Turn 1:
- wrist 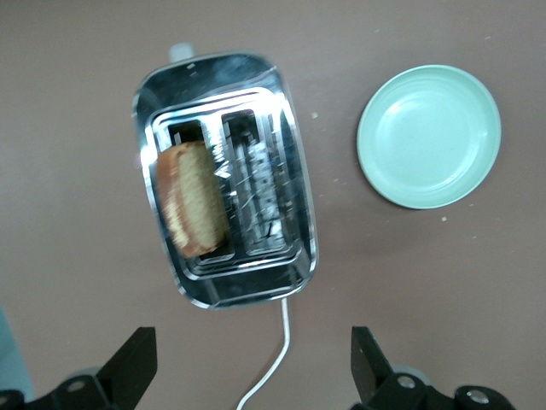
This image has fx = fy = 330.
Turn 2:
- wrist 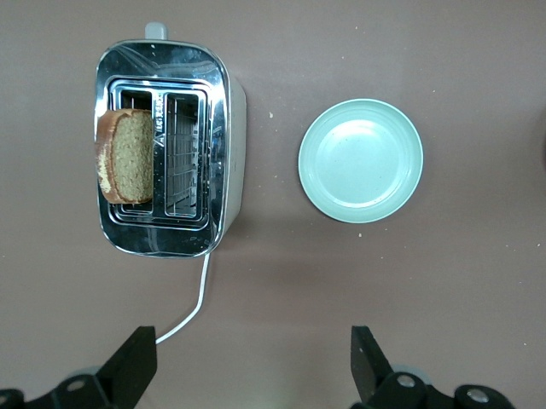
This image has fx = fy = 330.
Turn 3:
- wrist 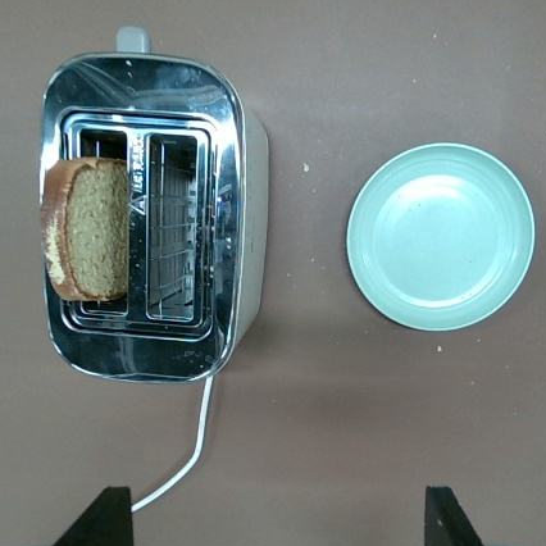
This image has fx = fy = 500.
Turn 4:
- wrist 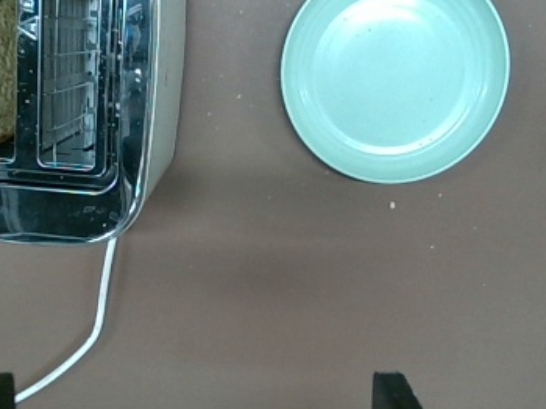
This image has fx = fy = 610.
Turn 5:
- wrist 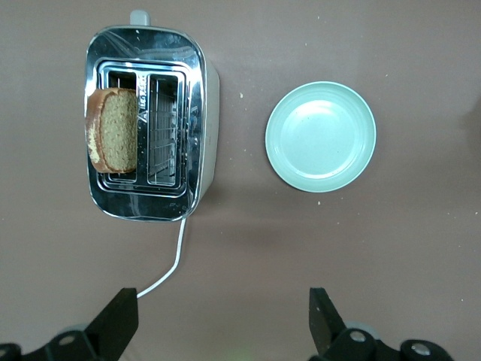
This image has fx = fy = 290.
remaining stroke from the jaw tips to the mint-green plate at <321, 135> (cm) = 38.7
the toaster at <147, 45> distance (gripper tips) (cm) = 30.9
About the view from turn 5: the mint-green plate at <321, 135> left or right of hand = right
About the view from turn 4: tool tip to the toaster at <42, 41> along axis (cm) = 22.3
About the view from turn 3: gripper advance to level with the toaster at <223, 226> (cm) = 21.7
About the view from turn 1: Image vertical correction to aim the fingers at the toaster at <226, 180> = up
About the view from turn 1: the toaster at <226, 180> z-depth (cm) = 32.0
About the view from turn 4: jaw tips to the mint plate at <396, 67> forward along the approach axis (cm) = 38.9
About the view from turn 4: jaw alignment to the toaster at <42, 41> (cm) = 11.0 left, then 11.5 up
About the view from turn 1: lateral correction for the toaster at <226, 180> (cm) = 3.8 left
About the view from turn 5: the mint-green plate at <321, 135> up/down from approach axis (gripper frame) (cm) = 11.8 up
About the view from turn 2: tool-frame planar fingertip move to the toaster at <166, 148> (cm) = 11.4 left, then 11.1 up
